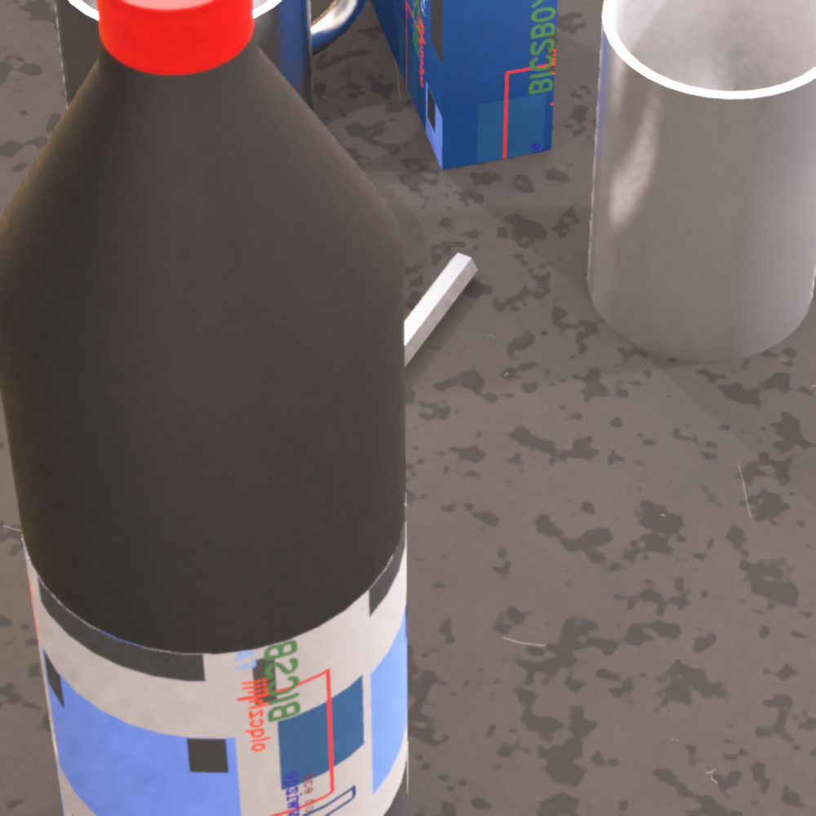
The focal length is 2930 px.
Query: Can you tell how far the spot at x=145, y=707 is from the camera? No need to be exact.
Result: 66 cm.
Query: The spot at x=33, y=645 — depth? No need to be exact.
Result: 84 cm.
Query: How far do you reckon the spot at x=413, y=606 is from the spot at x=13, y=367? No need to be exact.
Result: 27 cm.
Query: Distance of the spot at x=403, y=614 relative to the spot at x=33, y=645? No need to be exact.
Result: 19 cm.
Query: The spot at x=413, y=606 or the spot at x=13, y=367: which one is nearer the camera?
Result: The spot at x=13, y=367.
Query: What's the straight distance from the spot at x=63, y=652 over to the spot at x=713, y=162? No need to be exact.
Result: 29 cm.
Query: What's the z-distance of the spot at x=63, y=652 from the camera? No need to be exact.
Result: 67 cm.
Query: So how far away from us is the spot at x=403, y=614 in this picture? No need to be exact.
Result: 69 cm.
